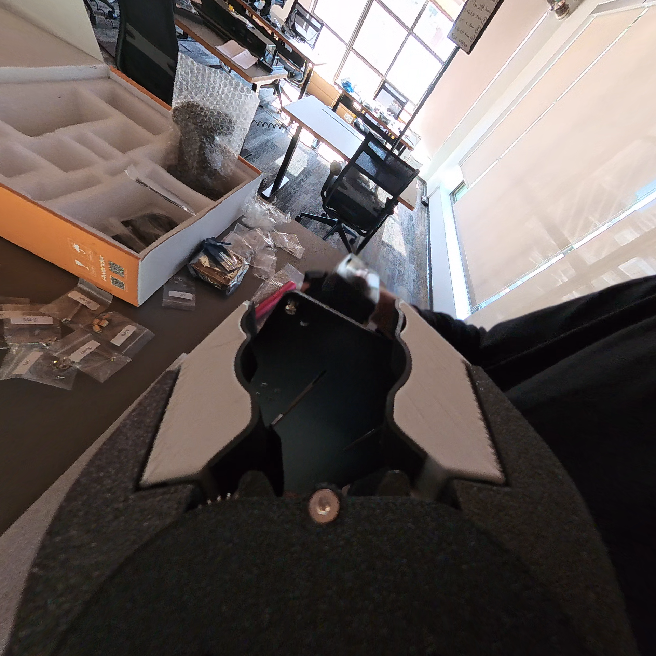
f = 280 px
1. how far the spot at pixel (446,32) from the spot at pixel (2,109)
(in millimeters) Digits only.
6330
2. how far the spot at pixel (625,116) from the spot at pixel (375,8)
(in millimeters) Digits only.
4373
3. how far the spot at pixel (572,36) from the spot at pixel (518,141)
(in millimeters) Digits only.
1603
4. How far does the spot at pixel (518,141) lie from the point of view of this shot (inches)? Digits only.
132.9
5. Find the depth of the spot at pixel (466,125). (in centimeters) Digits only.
491.5
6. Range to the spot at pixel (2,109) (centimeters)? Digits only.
34.2
